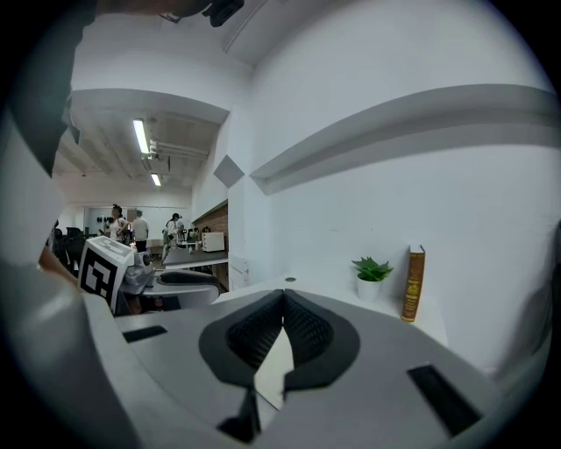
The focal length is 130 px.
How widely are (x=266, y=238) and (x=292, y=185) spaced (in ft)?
1.470

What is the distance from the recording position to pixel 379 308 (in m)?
0.370

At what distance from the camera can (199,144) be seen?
96.39 inches

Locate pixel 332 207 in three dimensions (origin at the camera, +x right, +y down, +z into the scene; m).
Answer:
(0.247, -0.087, 0.630)

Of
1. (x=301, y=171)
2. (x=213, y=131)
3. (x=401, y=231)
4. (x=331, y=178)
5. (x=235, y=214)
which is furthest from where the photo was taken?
(x=213, y=131)

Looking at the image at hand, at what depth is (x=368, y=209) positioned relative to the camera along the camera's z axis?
503 millimetres

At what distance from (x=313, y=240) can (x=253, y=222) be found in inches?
18.61

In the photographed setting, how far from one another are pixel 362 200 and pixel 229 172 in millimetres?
990

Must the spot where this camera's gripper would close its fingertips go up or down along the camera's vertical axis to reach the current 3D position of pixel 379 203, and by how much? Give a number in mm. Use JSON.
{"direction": "up", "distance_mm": 139}

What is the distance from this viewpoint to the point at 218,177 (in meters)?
1.145

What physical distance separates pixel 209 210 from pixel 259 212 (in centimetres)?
158.3

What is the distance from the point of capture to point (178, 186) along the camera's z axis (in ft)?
13.350

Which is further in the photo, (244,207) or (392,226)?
(244,207)

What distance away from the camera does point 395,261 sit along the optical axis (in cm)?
41.7

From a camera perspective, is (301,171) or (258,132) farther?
(258,132)

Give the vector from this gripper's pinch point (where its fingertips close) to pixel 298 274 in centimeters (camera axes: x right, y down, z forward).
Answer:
(10.5, 25.6, 69.4)

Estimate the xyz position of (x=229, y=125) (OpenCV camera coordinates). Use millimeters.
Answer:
(-437, -810, 889)

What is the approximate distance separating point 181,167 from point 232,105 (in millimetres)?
3370

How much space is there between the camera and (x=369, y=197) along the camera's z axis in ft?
1.631

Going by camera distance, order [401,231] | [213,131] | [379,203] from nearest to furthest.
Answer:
[401,231] < [379,203] < [213,131]

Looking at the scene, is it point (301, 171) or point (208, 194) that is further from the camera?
point (208, 194)

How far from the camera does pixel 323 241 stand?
2.202ft

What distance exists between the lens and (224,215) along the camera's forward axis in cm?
188.1

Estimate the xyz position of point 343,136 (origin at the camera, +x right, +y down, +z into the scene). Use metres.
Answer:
(0.280, -0.412, 0.517)

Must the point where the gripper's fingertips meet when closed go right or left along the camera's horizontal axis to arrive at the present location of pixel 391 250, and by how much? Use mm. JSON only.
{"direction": "right", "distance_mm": 435}

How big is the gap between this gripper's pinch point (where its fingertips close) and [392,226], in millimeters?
545

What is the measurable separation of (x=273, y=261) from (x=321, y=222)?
0.509 m
